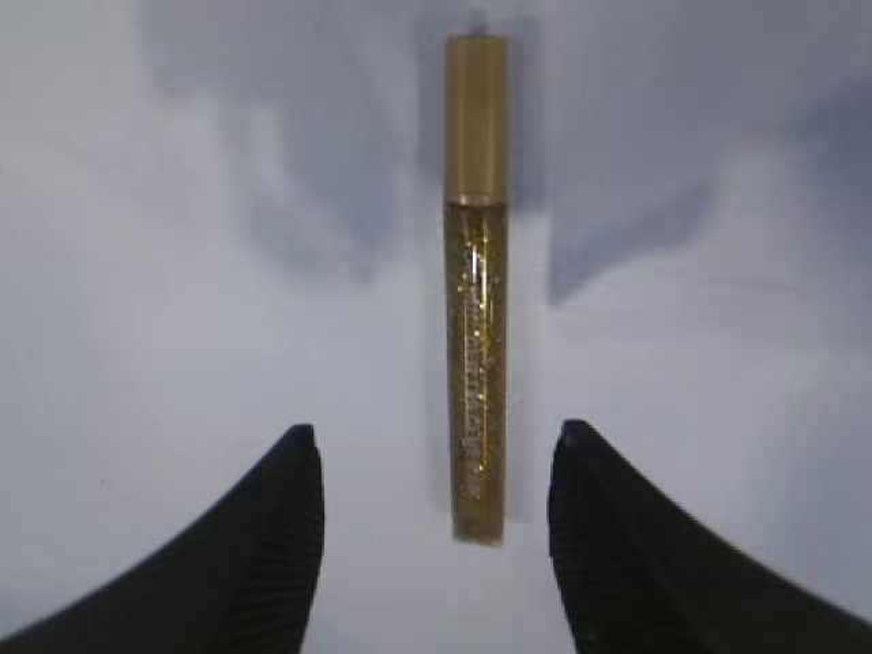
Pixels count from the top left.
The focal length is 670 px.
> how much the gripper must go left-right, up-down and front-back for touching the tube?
1.0 cm right, then 1.5 cm up, then 3.7 cm forward
